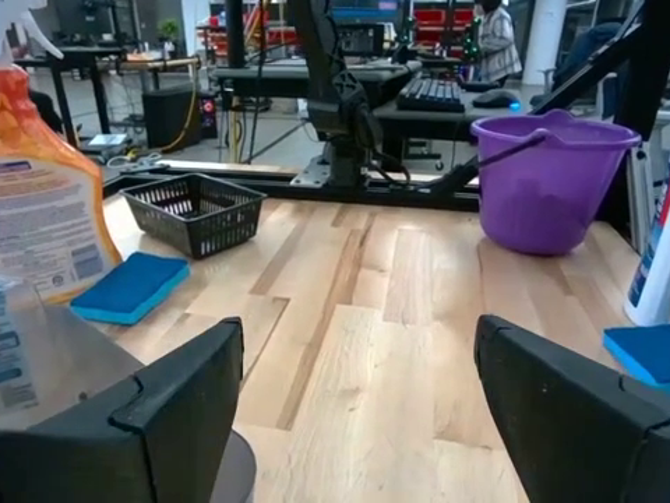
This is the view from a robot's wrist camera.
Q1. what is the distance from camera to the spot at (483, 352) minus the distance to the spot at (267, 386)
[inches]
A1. Roughly -8.5 inches

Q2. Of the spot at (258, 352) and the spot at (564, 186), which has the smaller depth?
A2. The spot at (258, 352)

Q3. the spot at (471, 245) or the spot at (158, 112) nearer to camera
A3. The spot at (471, 245)

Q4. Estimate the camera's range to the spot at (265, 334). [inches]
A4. Roughly 14.7 inches

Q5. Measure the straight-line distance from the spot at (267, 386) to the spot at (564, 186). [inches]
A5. Roughly 13.8 inches

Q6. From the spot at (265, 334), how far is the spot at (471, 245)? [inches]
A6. Roughly 11.4 inches

